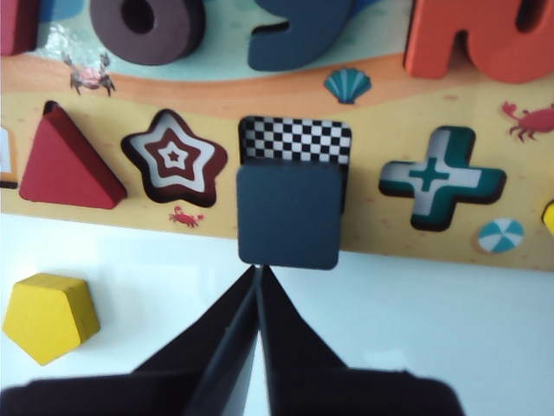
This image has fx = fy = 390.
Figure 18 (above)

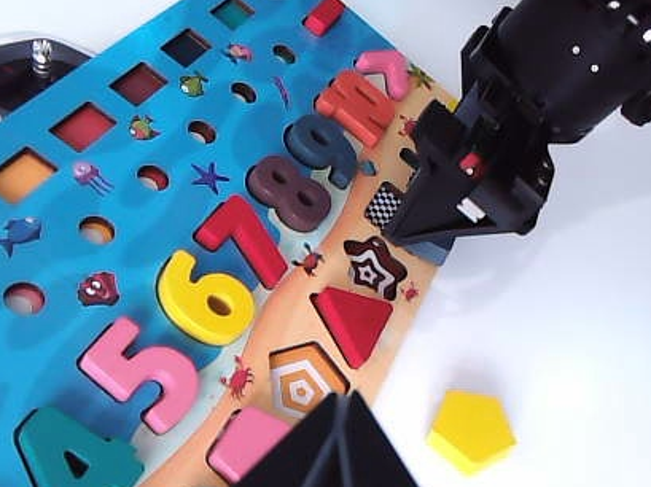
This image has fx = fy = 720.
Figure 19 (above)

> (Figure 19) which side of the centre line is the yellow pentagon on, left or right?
right
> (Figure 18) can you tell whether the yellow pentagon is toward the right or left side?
left
